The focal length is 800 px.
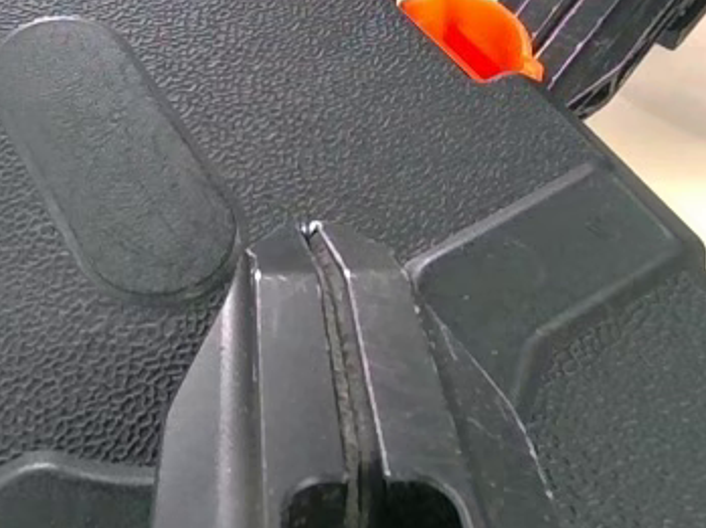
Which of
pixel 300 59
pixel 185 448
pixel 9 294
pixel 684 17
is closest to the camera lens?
pixel 185 448

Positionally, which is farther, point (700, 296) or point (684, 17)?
point (684, 17)

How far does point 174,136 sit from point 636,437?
0.08 metres

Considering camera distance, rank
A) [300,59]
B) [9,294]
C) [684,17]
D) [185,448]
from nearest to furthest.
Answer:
1. [185,448]
2. [9,294]
3. [300,59]
4. [684,17]

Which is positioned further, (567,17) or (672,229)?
(567,17)

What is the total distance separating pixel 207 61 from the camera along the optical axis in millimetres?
137

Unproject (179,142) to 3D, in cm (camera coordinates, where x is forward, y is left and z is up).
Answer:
(12.6, 2.8, 2.0)

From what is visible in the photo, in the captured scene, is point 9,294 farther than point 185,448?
Yes

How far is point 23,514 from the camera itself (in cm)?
9.0

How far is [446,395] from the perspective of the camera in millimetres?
68

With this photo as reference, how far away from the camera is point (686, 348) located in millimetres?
121

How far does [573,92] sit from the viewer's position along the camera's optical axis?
165 millimetres

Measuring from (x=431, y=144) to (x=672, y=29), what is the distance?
0.08 metres

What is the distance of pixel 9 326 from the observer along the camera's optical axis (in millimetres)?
106

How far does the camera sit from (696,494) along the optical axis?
0.11 metres

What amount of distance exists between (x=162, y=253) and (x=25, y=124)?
3.5 centimetres

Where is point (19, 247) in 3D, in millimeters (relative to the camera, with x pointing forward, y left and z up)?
(113, 49, 2)

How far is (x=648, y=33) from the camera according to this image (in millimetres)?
170

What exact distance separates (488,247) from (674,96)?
12.5 cm

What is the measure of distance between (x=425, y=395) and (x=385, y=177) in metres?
0.07

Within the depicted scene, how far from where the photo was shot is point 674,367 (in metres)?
0.12

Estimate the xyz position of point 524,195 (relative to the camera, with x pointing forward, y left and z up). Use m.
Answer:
(0.130, -0.027, 0.011)

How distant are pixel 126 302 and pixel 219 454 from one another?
54 millimetres
